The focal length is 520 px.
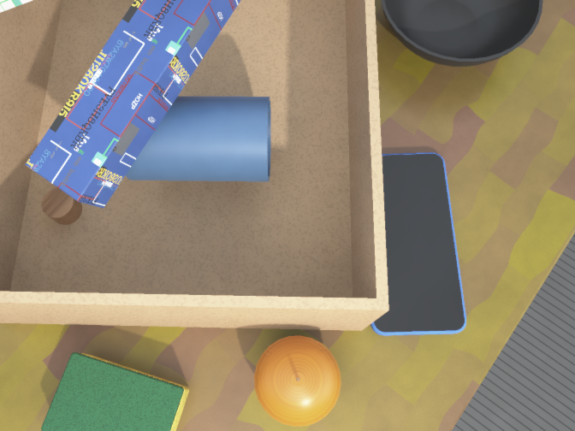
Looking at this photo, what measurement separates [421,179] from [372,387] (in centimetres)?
18.0

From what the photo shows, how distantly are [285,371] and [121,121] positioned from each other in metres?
0.200

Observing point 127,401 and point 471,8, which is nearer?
point 127,401

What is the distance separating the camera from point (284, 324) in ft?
1.282

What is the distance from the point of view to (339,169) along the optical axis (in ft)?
1.519

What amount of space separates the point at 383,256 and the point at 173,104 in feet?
0.622

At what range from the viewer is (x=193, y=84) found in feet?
1.609

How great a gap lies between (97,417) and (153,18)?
284 millimetres

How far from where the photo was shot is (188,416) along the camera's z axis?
0.402 m

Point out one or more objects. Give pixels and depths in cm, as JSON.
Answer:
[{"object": "phone", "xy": [420, 249], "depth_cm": 43.5}, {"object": "cylinder", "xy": [61, 207], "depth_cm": 43.1}, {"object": "sponge", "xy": [113, 398], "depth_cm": 37.9}, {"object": "mug", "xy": [209, 141], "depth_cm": 37.4}]

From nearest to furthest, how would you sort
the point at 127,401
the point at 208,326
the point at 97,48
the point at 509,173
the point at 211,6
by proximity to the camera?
the point at 211,6 < the point at 127,401 < the point at 208,326 < the point at 509,173 < the point at 97,48

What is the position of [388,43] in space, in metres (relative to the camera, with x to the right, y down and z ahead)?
(0.098, -0.167, 0.507)

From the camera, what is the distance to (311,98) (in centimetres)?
48.5

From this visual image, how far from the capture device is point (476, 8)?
0.514 meters

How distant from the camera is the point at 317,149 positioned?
18.47 inches

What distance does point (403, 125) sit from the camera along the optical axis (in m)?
0.480

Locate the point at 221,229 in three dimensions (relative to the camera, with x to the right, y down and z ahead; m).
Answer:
(-0.057, 0.012, 0.446)

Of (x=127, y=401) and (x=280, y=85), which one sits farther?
(x=280, y=85)
